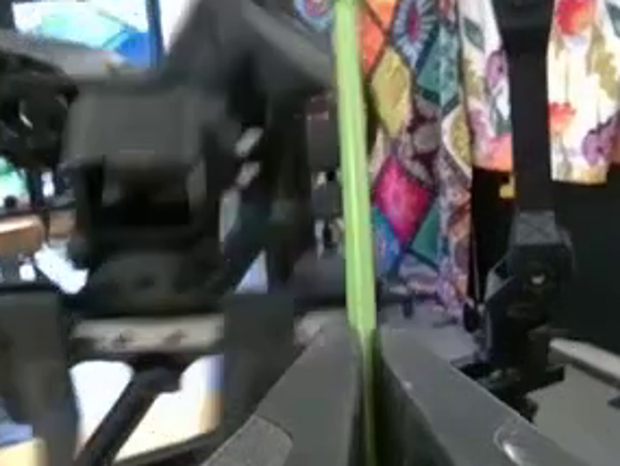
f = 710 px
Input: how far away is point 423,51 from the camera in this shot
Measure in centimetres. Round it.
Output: approximately 274 centimetres
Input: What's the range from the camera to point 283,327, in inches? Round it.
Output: approximately 10 inches
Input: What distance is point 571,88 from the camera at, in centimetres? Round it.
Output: approximately 221 centimetres
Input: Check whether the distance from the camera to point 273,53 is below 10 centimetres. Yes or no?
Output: no
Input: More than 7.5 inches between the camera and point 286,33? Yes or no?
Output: yes
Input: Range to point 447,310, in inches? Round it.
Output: approximately 115 inches
